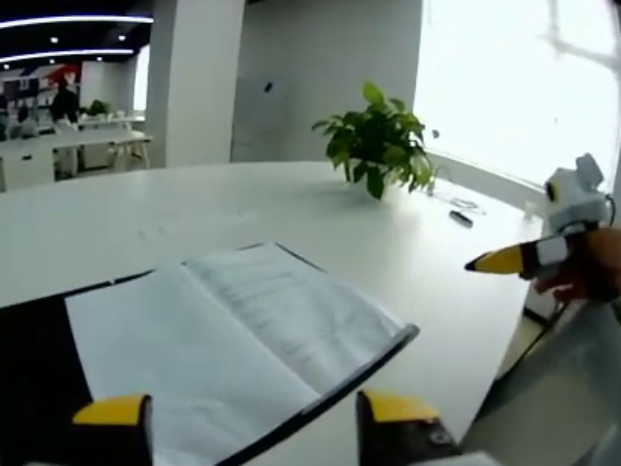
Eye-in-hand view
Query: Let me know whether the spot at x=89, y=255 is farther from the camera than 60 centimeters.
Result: No
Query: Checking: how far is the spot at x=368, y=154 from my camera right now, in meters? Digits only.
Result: 0.964
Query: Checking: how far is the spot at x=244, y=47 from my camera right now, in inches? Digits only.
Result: 144.1
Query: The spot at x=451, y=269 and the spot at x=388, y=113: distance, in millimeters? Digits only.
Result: 575
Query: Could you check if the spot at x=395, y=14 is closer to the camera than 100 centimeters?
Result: No
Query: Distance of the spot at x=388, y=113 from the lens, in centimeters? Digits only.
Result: 97.3
